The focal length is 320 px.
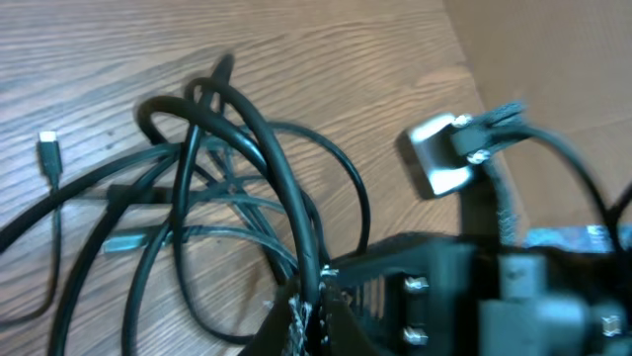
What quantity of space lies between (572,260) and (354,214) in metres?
0.272

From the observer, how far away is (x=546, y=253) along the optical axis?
15.1 cm

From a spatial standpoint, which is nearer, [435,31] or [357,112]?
[357,112]

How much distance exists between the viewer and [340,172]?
0.408 metres

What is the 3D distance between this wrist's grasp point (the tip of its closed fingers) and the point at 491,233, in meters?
0.102

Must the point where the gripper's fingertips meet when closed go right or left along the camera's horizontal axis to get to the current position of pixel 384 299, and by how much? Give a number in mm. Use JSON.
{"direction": "right", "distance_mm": 32}

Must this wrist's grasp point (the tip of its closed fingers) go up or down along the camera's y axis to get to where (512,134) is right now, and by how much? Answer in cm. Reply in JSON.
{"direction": "up", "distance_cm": 5.5}

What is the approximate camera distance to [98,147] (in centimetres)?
24.9

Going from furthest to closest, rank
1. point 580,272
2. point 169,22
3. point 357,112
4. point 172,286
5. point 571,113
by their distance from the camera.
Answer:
1. point 571,113
2. point 357,112
3. point 169,22
4. point 172,286
5. point 580,272

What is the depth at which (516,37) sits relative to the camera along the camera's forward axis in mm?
653

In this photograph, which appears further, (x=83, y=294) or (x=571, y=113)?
(x=571, y=113)

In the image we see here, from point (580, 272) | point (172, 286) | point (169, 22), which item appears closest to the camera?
point (580, 272)

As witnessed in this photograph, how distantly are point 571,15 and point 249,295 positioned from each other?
73.1cm

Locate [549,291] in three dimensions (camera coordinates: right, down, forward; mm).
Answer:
(100, 48, 136)

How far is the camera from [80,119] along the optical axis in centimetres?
24.5

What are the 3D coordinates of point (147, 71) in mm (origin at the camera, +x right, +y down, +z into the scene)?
(-151, -95, 283)

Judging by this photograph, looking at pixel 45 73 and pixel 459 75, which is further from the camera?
pixel 459 75

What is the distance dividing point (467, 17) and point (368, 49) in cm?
35.4

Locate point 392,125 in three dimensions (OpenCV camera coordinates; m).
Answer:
(0.117, -0.083, 0.497)

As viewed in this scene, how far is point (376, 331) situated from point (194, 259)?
187 mm

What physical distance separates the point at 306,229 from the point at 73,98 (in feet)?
0.835

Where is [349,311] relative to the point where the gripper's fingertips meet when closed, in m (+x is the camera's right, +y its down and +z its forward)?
(0.008, -0.004, -0.025)

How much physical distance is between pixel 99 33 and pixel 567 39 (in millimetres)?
754

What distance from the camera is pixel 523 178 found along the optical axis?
2.487ft

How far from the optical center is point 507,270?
0.392ft

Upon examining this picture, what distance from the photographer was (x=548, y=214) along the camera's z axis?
0.752 metres

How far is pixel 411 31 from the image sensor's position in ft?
1.939
